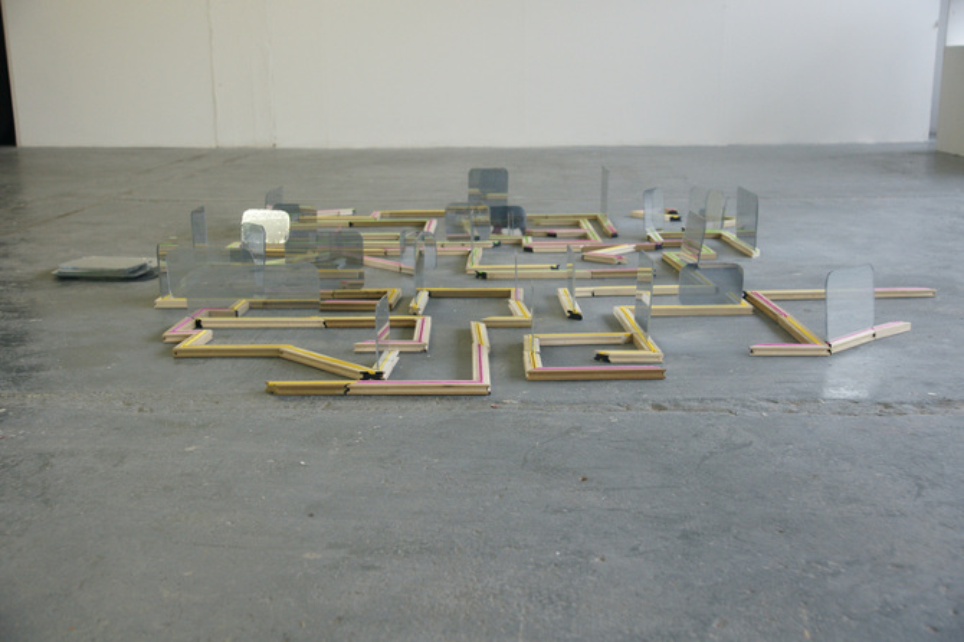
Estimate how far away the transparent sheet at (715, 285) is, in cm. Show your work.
Edge pixels: (678, 282), (744, 282)
Actual size ~ 38.1 cm
Apparent size = 744 - 678 = 66 px
Focal length ~ 1120 px
Depth = focal length * actual size / apparent size = 1120 * 38.1 / 66 = 646.5 cm
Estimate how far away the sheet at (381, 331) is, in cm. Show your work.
Edge pixels: (379, 299), (378, 359)
Actual size ~ 28.5 cm
Apparent size = sqrt((379 - 378)**2 + (359 - 299)**2) = 60 px
Depth = focal length * actual size / apparent size = 1120 * 28.5 / 60 = 532.0 cm
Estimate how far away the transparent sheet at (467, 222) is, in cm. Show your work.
Edge pixels: (444, 222), (490, 222)
Actual size ~ 37.2 cm
Apparent size = 490 - 444 = 46 px
Depth = focal length * actual size / apparent size = 1120 * 37.2 / 46 = 905.7 cm
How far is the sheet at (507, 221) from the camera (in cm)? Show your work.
Edge pixels: (489, 219), (526, 219)
Actual size ~ 30.0 cm
Apparent size = 526 - 489 = 37 px
Depth = focal length * actual size / apparent size = 1120 * 30.0 / 37 = 908.1 cm
